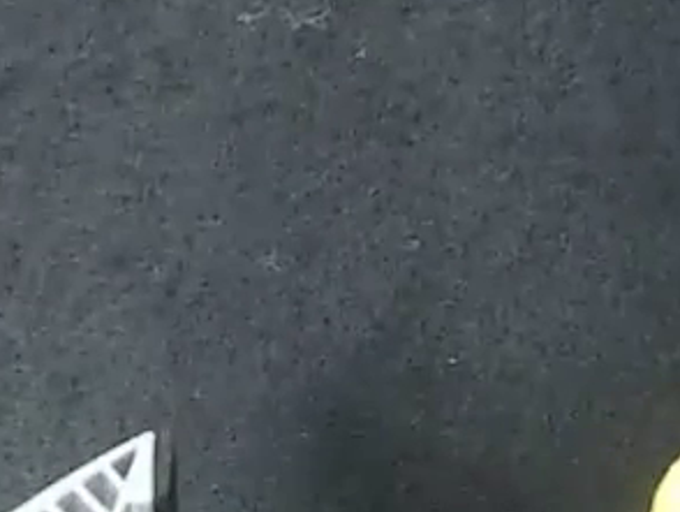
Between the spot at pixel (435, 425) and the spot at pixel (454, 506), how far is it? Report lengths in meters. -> I get 0.012m.
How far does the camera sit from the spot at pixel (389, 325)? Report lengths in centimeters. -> It's roughly 16.1cm from the lens.
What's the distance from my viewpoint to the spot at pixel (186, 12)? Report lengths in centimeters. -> It's 16.3cm away.
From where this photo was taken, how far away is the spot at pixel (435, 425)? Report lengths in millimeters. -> Approximately 161mm.
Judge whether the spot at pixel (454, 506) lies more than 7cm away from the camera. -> Yes
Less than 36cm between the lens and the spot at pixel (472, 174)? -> Yes
